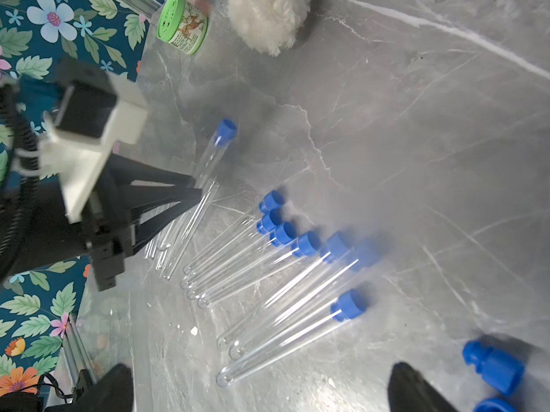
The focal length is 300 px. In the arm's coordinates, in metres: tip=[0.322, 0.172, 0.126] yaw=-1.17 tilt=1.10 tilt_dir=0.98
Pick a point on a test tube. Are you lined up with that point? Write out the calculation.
Test tube: pixel (302, 249)
Where the gripper would land if it went straight down: (406, 363)
Offset right in the picture ≈ -0.058 m
Offset up in the picture ≈ 0.070 m
Picture right, in the arm's axes = (cos(yaw), sin(yaw)) = (cos(-1.17), sin(-1.17)) = (0.390, -0.921)
Picture up, in the arm's axes = (-sin(yaw), cos(yaw)) = (0.921, 0.390)
Move = offset right × picture right + offset up × picture up = -0.058 × (0.390, -0.921) + 0.070 × (0.921, 0.390) = (0.042, 0.081) m
Goal = tip + move = (0.322, 0.172) + (0.042, 0.081) = (0.364, 0.253) m
Length of the move = √(0.042² + 0.081²) = 0.091 m
Lined up (within 0.02 m)? 0.091 ≥ 0.02, so no
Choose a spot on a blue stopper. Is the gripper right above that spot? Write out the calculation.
Blue stopper: pixel (500, 367)
Where the gripper would land if it went straight down: (406, 363)
Offset right in the picture ≈ 0.044 m
Offset up in the picture ≈ 0.001 m
Picture right, in the arm's axes = (cos(yaw), sin(yaw)) = (cos(-1.17), sin(-1.17)) = (0.390, -0.921)
Picture up, in the arm's axes = (-sin(yaw), cos(yaw)) = (0.921, 0.390)
Move = offset right × picture right + offset up × picture up = 0.044 × (0.390, -0.921) + 0.001 × (0.921, 0.390) = (0.018, -0.040) m
Goal = tip + move = (0.322, 0.172) + (0.018, -0.040) = (0.340, 0.132) m
Length of the move = √(0.018² + (-0.040)²) = 0.044 m
Lined up (within 0.02 m)? 0.044 ≥ 0.02, so no
